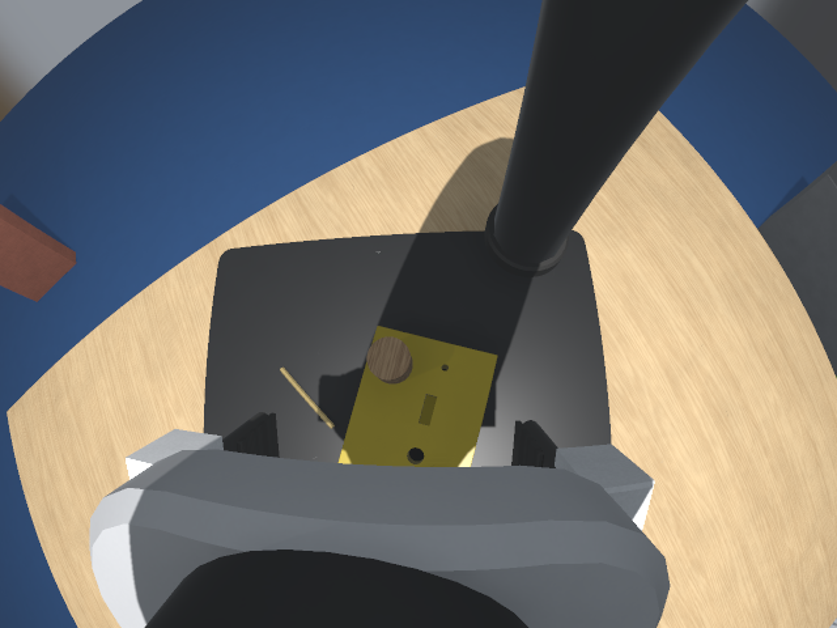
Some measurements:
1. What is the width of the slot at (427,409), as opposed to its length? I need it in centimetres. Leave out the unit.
1.0
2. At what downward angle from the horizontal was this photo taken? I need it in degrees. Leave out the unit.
73
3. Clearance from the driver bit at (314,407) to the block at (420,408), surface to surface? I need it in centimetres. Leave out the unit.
1.9
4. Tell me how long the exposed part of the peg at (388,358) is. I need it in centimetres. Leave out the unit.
3.2
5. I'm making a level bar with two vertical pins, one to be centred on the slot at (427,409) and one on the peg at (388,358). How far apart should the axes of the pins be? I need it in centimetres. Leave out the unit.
5.1
